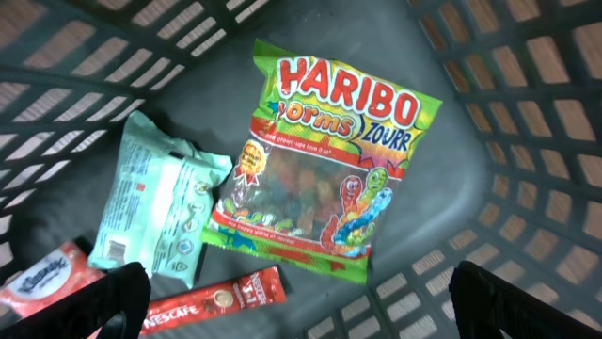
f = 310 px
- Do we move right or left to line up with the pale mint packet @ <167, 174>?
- Left.
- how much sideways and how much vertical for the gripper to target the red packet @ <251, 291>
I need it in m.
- 0.044 meters to the left and 0.140 meters down.
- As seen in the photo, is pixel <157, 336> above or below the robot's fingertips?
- Below.
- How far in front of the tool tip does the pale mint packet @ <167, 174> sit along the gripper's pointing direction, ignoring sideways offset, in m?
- 0.119 meters.
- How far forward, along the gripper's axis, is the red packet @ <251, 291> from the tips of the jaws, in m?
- 0.122 meters.
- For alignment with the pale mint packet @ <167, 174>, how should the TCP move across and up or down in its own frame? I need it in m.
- 0.093 meters to the left and 0.024 meters down.
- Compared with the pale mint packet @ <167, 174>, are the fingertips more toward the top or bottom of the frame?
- Bottom.
